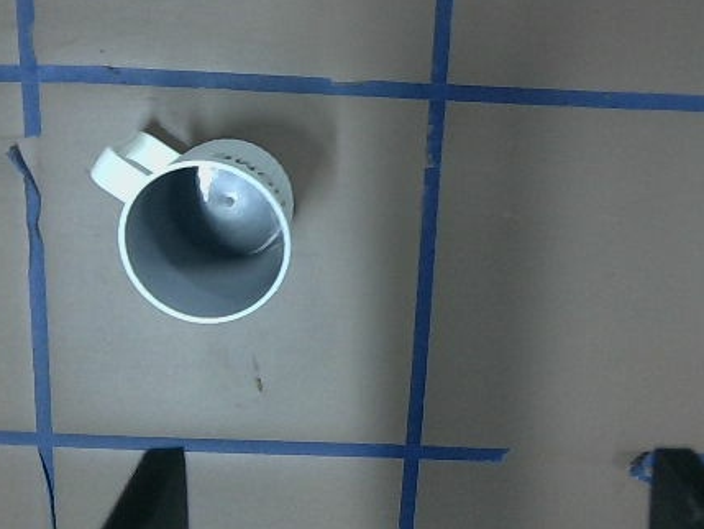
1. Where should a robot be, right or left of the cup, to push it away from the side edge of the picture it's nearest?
Left
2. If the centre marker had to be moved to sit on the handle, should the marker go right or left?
Left
